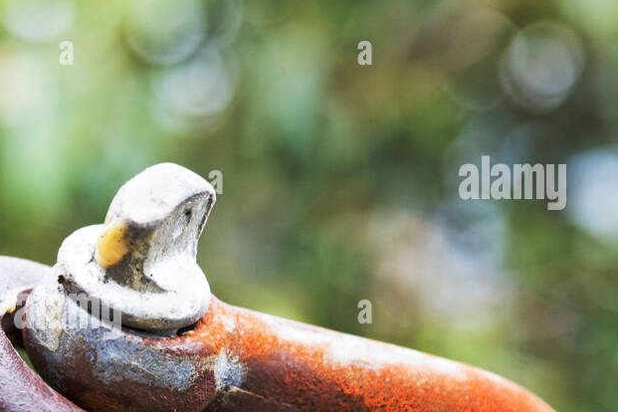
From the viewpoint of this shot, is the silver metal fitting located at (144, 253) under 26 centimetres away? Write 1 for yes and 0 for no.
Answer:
1
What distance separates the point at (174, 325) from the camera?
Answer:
Roughly 20.1 centimetres from the viewpoint.
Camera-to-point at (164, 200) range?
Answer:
It's 19.6 centimetres away.
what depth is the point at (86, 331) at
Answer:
It's about 19.9 centimetres away.
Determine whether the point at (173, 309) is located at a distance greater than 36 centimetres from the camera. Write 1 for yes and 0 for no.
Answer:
0
